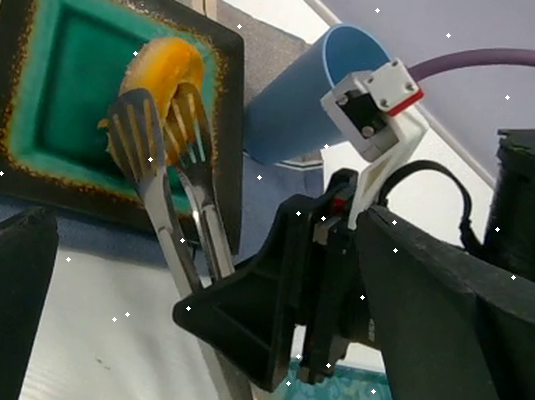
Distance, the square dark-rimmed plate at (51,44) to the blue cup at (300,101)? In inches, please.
about 7 inches
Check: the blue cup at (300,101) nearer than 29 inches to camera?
yes
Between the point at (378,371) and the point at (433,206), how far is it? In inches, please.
about 10 inches
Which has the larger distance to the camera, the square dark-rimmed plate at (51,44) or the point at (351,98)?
the square dark-rimmed plate at (51,44)
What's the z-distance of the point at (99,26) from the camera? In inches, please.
about 15 inches
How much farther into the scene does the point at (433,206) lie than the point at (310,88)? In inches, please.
about 11 inches
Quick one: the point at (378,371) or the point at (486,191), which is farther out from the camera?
the point at (486,191)
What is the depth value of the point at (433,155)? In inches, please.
about 29 inches
